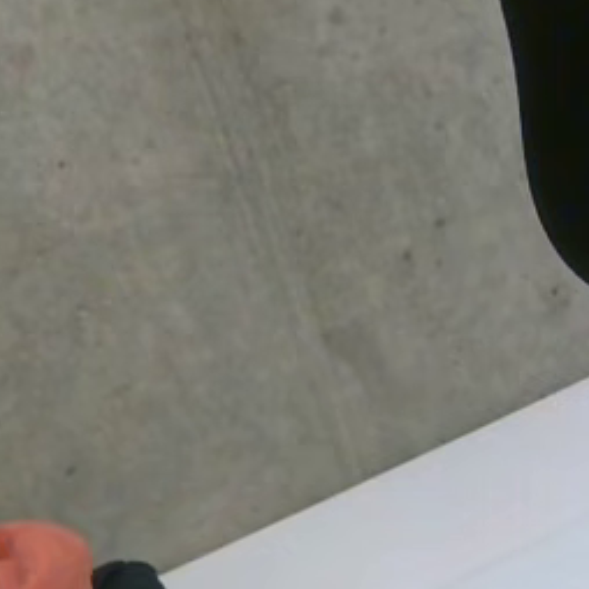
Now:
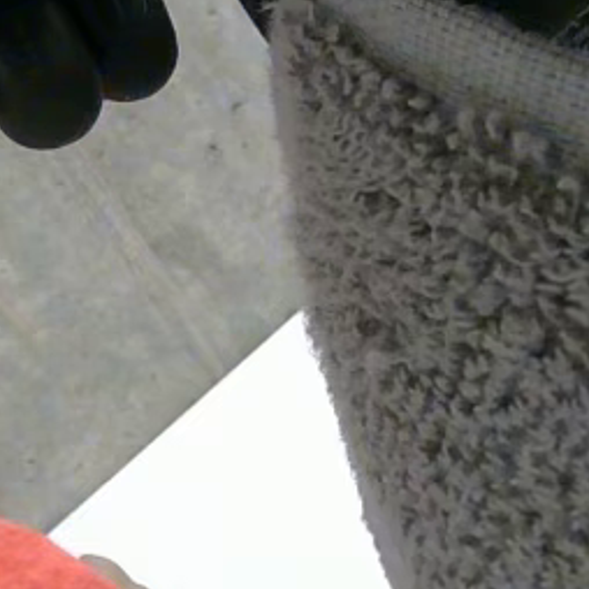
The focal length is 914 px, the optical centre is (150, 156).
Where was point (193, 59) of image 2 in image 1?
[410, 167]
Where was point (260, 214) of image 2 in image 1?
[438, 334]
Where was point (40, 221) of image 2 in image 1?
[225, 281]
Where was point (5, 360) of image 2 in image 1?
[159, 402]
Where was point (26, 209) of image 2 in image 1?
[216, 267]
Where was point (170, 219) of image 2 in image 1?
[348, 314]
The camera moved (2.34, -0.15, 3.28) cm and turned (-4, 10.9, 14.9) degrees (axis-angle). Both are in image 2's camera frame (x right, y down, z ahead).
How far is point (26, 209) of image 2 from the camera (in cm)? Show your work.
In image 1: (216, 267)
Lens distortion: small
With the camera's turn undone = (216, 267) rotated by (4, -10.9, -14.9) degrees = (62, 205)
Parallax in x = 62 - 26 = 36 px
Pixels from centre = 62 - 150 = -88 px
Depth = (focal length · move right - pixels from centre · move ahead) / parallax = (914 · 2.34 - (-88) · 3.28) / 36 = (2138.76 - (-288.64)) / 36 = 2427.4 / 36 = 67.4 cm
